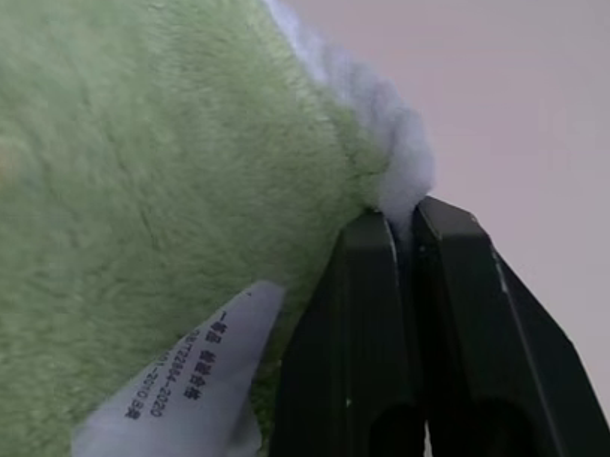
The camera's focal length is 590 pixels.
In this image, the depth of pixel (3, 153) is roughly 9.2cm.
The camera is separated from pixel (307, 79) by 10.7cm.
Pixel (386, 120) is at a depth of 10.1cm.
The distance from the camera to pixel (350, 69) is 11.0cm.
